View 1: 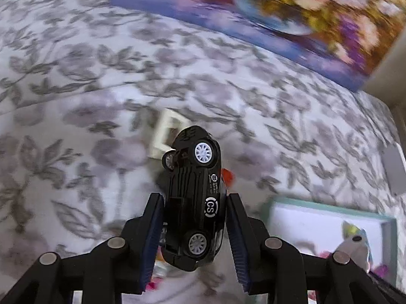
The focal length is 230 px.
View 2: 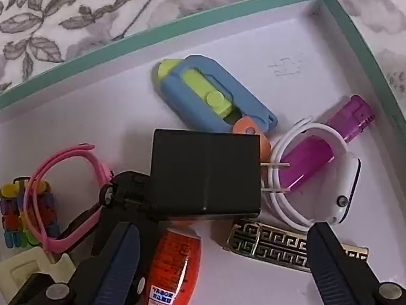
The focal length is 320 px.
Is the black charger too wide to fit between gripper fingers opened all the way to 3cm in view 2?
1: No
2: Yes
2
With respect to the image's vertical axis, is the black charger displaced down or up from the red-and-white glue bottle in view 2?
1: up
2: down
1
